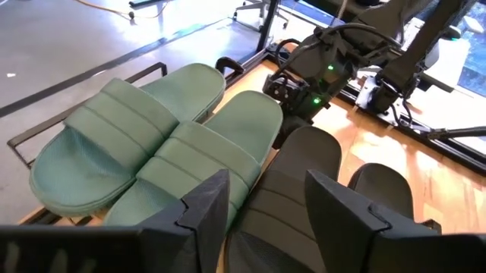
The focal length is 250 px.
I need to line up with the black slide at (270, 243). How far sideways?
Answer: Roughly 1.0 centimeters right.
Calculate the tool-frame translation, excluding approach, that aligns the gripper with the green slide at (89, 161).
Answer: The gripper should go 14.4 centimeters left and 3.5 centimeters down.
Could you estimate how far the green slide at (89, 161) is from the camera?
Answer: It's 21.0 centimeters away.
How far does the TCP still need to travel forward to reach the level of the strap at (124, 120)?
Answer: That'd be 10.8 centimeters.
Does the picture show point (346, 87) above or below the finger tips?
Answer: Point (346, 87) appears above the finger tips in the picture.
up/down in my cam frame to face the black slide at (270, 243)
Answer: I'd say down.
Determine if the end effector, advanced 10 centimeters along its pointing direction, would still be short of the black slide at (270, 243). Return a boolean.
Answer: false
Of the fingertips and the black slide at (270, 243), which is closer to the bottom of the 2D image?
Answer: The black slide at (270, 243) is closer to the bottom edge than the fingertips.
